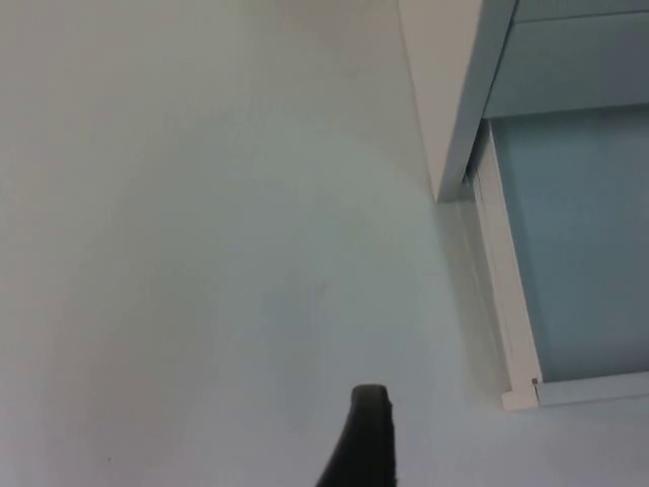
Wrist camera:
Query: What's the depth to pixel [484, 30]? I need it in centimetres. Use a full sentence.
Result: In this image, the depth of pixel [484, 30] is roughly 30.1cm.
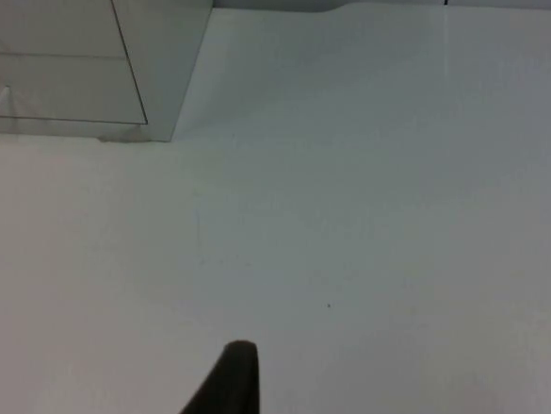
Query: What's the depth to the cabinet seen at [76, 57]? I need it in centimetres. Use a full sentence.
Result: In this image, the depth of the cabinet seen at [76, 57] is roughly 50.0cm.
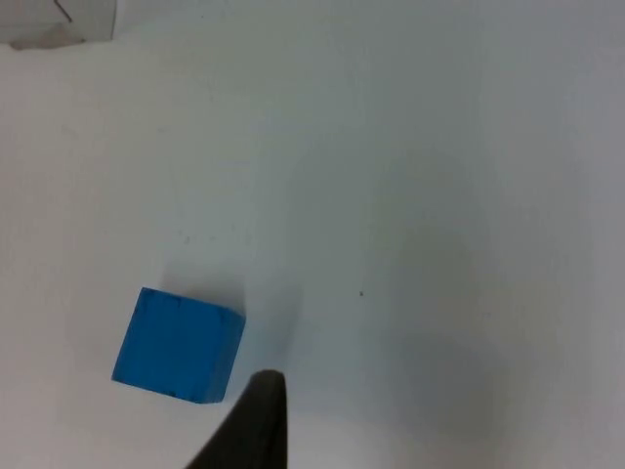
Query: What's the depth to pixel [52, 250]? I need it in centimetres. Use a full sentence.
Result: In this image, the depth of pixel [52, 250] is roughly 37.1cm.
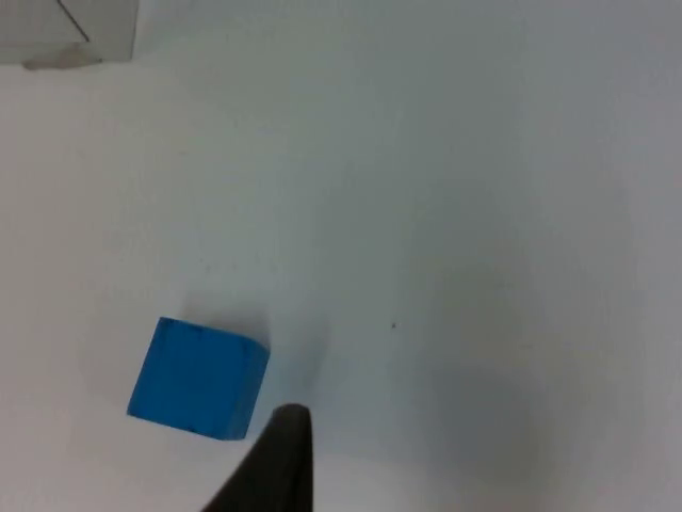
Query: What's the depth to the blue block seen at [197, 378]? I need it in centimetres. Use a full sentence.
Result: In this image, the depth of the blue block seen at [197, 378] is roughly 30.6cm.
